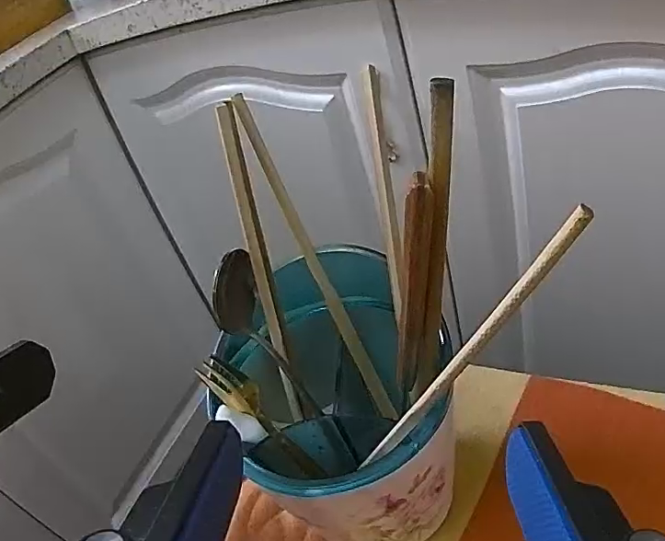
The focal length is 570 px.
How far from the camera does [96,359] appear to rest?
0.771m

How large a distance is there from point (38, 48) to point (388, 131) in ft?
1.453

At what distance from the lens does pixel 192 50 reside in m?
0.597

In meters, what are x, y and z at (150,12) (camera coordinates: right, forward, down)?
(-0.203, 0.557, -0.284)

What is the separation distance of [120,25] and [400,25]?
33.1cm

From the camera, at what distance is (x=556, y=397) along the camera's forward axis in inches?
13.67

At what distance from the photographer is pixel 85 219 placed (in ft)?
2.395

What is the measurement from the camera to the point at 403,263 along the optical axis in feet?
0.734

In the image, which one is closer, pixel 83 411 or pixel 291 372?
pixel 291 372

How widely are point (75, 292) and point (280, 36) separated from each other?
0.441 metres

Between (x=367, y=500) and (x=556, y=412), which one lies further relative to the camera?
(x=556, y=412)

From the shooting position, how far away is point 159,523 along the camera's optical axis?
0.084 m

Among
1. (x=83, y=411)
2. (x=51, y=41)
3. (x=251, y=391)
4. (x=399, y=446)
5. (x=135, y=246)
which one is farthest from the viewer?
(x=135, y=246)

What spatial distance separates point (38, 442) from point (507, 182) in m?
0.677

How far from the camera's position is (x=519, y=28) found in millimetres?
434

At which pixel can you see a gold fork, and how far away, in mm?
(223, 384), 263 mm

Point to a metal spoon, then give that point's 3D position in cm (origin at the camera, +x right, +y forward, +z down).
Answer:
(235, 293), at (-4.7, 27.2, 1.1)

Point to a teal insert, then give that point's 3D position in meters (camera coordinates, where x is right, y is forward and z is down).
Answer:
(349, 371), at (0.009, 0.307, 0.055)

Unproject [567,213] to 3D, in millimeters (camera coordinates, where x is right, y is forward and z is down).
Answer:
(237, 538, -59)

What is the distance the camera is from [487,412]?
35.5 cm
